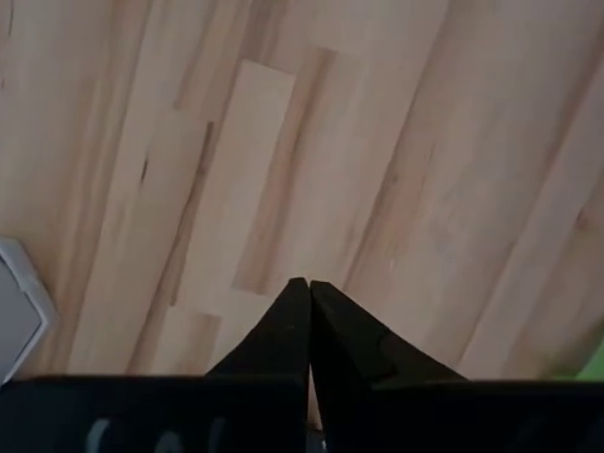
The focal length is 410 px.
The distance between the lens and point column 204, row 179 is 31.6 cm.
The image puts point column 208, row 49 at a depth of 29.3 cm.
Relative to the camera, point column 520, row 179 sits at a depth of 36.0 cm.
